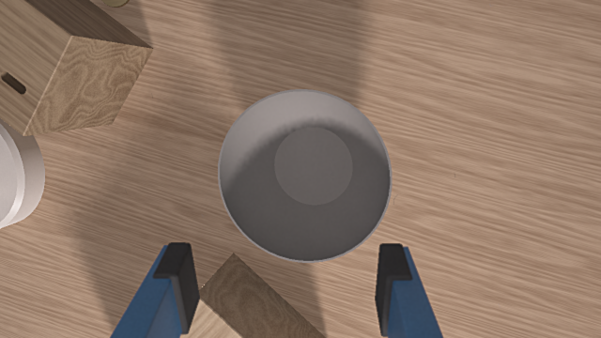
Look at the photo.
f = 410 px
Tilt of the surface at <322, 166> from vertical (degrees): 90
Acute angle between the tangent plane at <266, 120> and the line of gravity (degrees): 33
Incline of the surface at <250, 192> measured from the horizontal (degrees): 57
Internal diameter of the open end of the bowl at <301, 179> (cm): 9
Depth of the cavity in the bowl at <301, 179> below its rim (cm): 3
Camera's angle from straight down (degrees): 16
